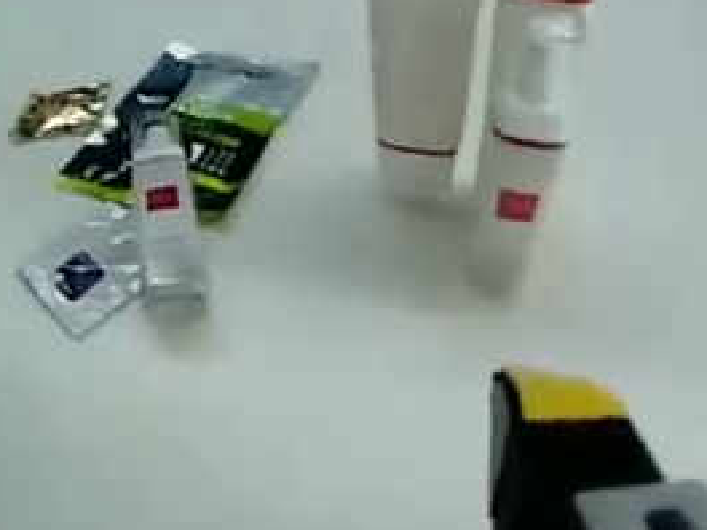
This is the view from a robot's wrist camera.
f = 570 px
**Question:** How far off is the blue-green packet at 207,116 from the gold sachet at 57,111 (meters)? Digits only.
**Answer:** 0.115

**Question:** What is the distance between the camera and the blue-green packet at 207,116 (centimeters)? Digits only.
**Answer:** 32.5

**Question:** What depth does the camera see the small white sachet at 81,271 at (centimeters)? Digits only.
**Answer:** 24.6

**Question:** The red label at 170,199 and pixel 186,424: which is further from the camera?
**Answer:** red label at 170,199

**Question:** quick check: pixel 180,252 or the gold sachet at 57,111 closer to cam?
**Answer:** pixel 180,252

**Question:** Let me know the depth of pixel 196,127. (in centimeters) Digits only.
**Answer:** 31.7

